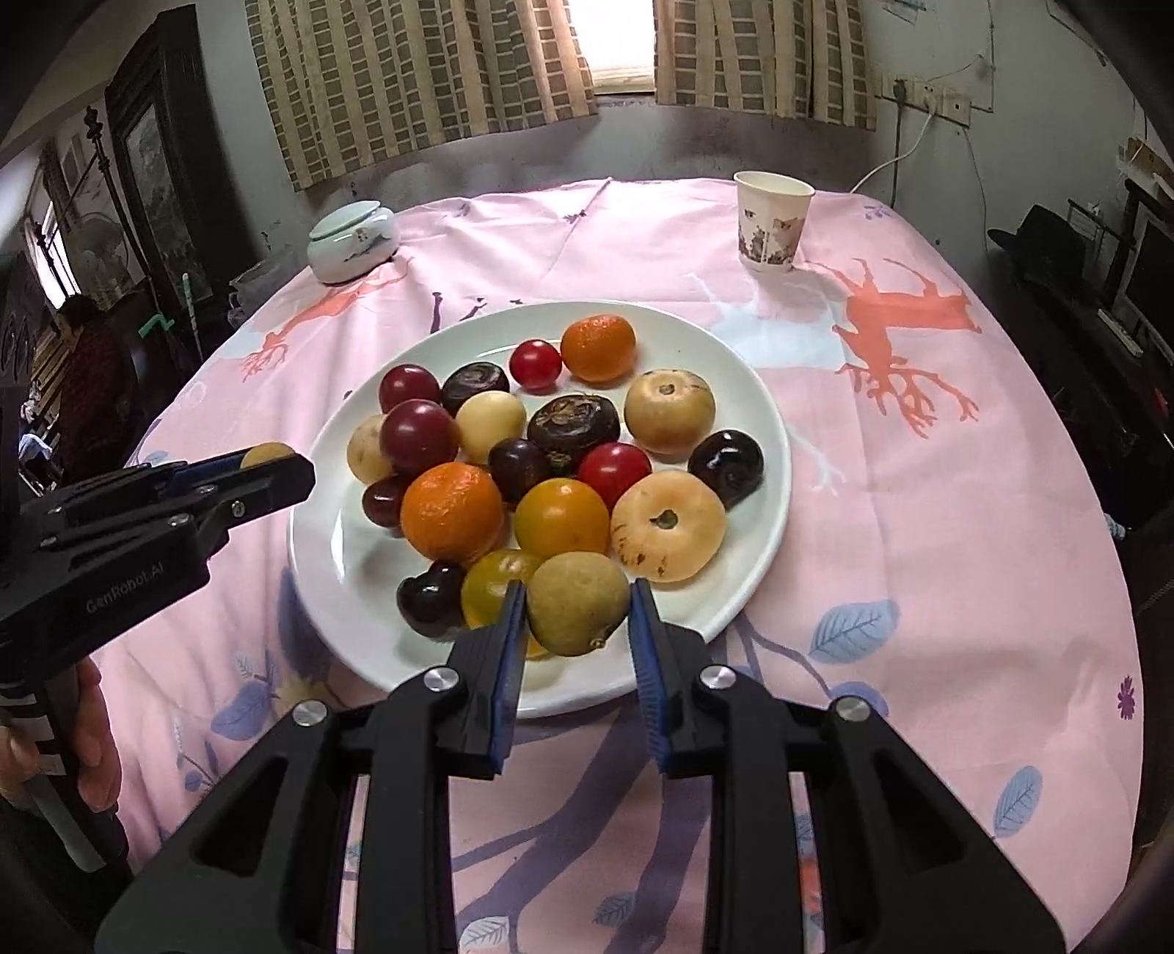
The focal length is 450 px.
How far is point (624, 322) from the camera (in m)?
0.252
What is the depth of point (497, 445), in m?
0.209
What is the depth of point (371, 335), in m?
0.373
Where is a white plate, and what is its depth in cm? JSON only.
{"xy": [348, 564], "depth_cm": 20.6}
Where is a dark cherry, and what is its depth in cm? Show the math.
Position in the image: (727, 459)
Endpoints: (704, 439), (755, 489)
Span in pixels = √((755 − 704)² + (489 − 439)²) = 71 px
Actual span ≈ 3.1 cm
Depth = focal length × actual span / span in pixels = 450 × 3.1 / 71 = 19.6 cm
